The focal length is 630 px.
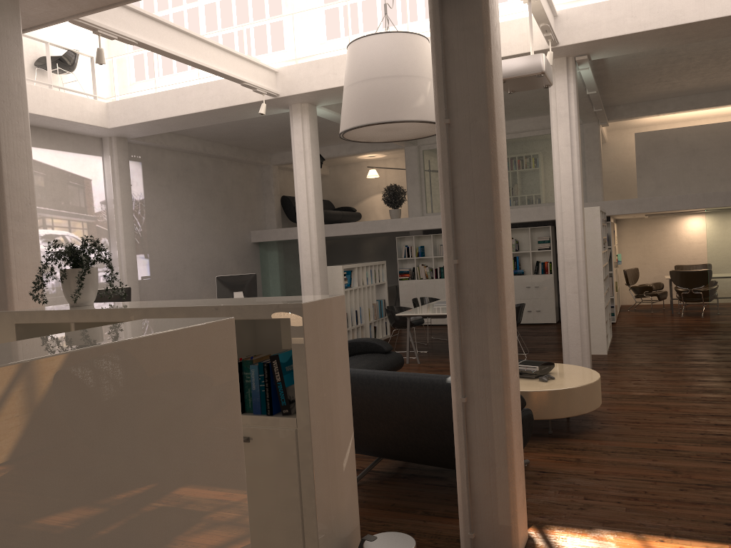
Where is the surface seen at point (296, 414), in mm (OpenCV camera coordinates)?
(-383, 784, 3520)

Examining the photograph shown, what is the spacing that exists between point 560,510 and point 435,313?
21.6 feet

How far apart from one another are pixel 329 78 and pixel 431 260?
306 inches

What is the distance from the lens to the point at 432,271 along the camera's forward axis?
17.3 metres

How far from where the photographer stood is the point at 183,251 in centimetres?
1618

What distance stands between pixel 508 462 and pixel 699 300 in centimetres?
1362

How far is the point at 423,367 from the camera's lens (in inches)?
452

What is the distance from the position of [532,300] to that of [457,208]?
12463 millimetres

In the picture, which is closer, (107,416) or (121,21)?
(107,416)

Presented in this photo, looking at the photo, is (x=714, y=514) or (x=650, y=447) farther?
(x=650, y=447)

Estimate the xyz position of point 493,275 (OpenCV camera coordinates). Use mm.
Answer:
(856, 12, 4230)

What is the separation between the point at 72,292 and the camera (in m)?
4.42

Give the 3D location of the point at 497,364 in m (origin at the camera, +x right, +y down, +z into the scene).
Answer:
(0.89, 0.61, 4.25)

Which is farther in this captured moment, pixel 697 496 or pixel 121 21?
pixel 121 21

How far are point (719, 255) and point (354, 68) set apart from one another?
35.5ft

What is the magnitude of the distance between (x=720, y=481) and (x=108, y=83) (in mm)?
13742

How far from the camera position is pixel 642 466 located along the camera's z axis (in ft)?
19.4

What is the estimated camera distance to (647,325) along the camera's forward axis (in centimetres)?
1491

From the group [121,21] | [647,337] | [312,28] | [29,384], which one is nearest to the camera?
[29,384]

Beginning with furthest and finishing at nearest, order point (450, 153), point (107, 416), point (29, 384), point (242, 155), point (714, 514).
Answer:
point (242, 155)
point (714, 514)
point (450, 153)
point (107, 416)
point (29, 384)

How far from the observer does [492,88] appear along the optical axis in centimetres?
419

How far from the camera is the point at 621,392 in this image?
8.74m

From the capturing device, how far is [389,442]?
553 centimetres
